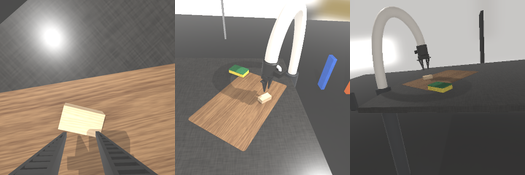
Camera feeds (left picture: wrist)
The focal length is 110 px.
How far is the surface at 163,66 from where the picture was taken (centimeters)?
The surface at 163,66 sits about 19.5 centimeters away.
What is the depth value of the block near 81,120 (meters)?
The depth is 0.161 meters.
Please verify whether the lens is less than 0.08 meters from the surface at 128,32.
No
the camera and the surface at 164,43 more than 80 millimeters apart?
Yes
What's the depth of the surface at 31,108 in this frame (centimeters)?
Roughly 17.4 centimeters from the viewpoint.
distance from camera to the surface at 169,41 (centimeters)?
Its depth is about 19.5 centimeters.
